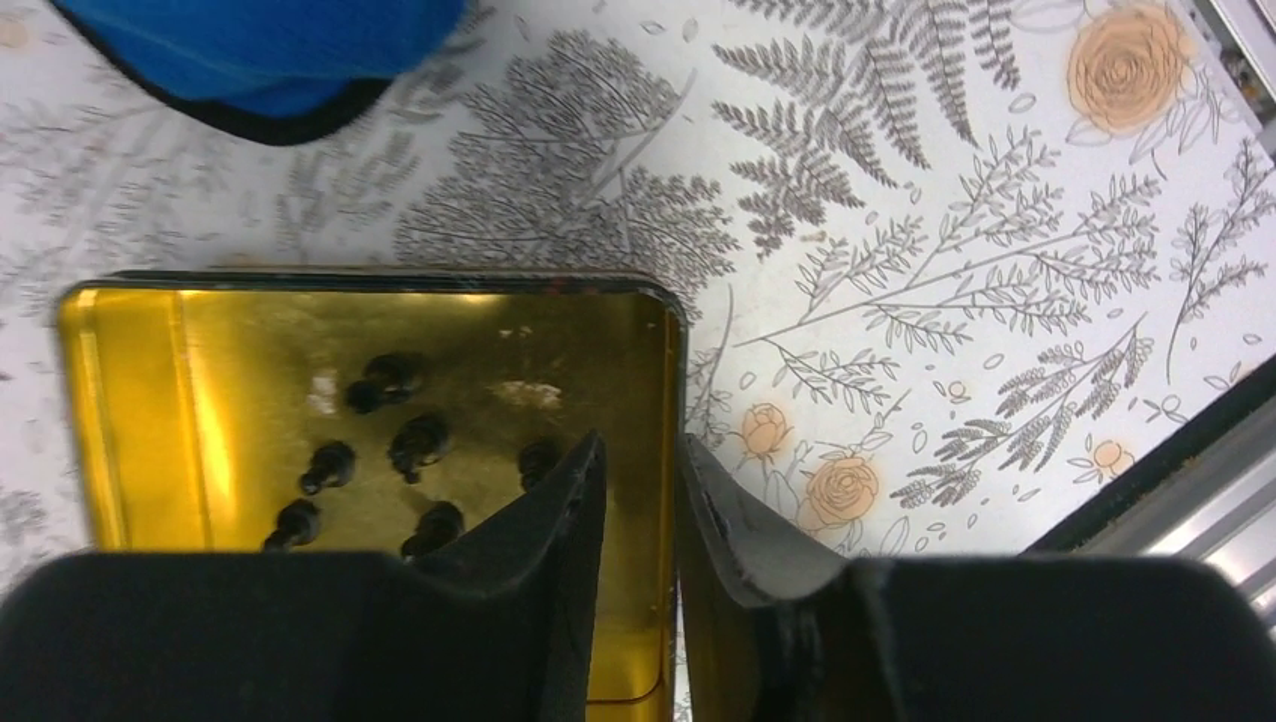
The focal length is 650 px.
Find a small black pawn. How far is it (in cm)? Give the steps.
Position in the image: (330, 473)
Opposite edges: (302, 474), (354, 458)
Apparent size = sqrt((354 - 302)^2 + (474 - 458)^2) = 54 px
True size: about 1.8 cm
Depth = focal length * true size / apparent size = 650 * 1.8 / 54 = 21.7 cm
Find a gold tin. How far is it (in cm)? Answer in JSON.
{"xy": [214, 357], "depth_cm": 22.2}
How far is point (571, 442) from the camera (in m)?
0.23
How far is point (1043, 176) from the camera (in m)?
0.23
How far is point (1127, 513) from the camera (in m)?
0.25
